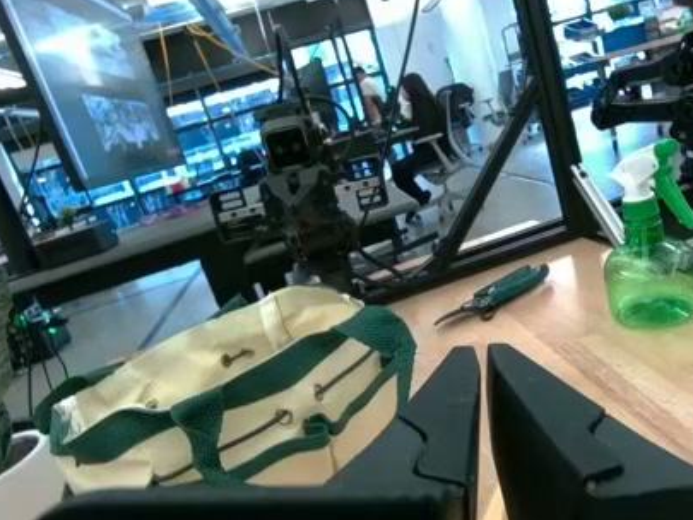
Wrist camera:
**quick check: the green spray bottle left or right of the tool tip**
right

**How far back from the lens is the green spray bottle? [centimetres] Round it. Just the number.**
49

